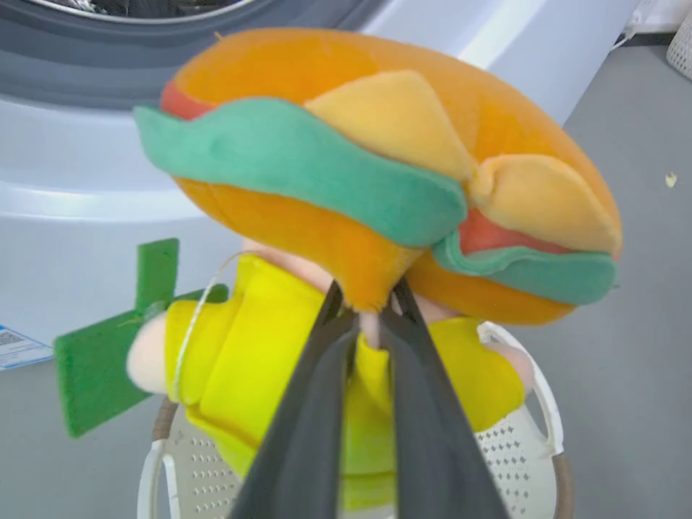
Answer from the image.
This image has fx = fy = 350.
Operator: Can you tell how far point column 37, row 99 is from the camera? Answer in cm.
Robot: The camera is separated from point column 37, row 99 by 21.7 cm.
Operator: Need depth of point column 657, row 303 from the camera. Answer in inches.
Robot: From where the picture was taken, point column 657, row 303 is about 20.5 in away.
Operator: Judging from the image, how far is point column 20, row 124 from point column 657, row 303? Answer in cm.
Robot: In the real scene, point column 20, row 124 and point column 657, row 303 are separated by 78.2 cm, point to point.
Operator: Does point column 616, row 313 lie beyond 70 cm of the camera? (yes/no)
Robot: no
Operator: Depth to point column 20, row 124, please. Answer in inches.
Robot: Relative to the camera, point column 20, row 124 sits at a depth of 8.9 in.
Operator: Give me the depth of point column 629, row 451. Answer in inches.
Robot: Along the camera's viewing axis, point column 629, row 451 is 15.5 in out.
